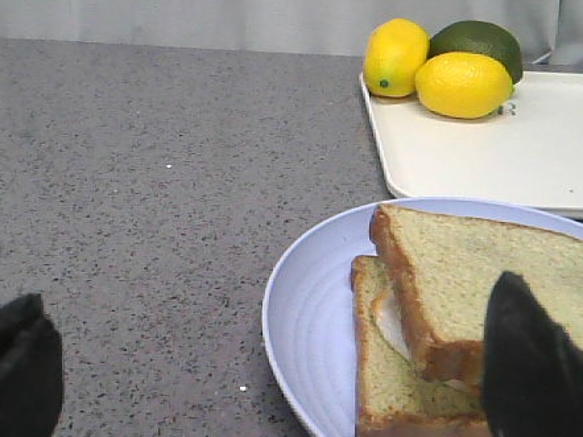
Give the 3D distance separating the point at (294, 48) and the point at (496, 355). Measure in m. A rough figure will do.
I'd say 0.65 meters.
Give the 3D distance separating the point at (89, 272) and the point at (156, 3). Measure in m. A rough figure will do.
I'd say 0.41 meters.
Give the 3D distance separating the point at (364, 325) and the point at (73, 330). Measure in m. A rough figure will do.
I'd say 0.15 meters.
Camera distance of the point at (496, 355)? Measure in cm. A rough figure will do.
10 centimeters, roughly.
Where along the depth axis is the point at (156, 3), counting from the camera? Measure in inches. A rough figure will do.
I'd estimate 27 inches.
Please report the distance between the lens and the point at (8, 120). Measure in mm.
534 millimeters or so.
